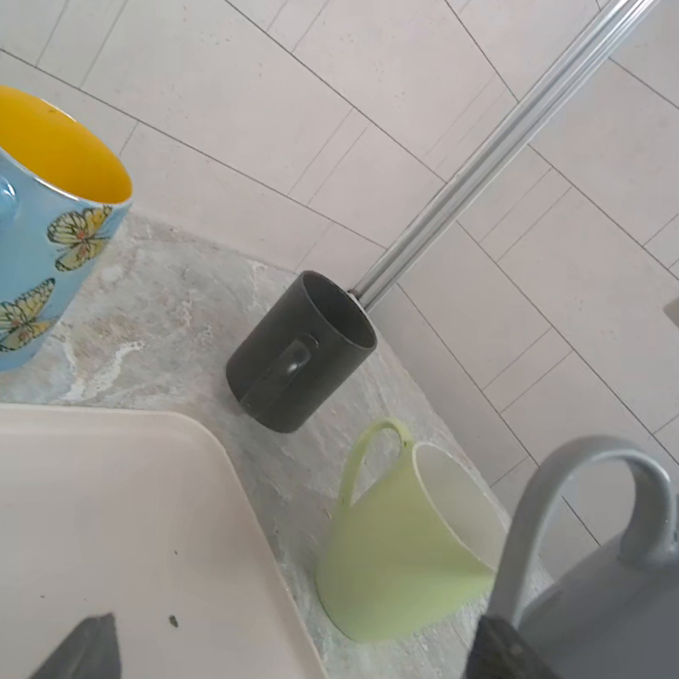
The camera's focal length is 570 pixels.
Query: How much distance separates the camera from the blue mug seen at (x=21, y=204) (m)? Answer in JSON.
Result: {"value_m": 0.246}
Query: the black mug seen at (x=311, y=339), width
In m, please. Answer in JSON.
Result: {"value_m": 0.075}
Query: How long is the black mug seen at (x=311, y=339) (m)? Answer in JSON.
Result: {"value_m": 0.131}
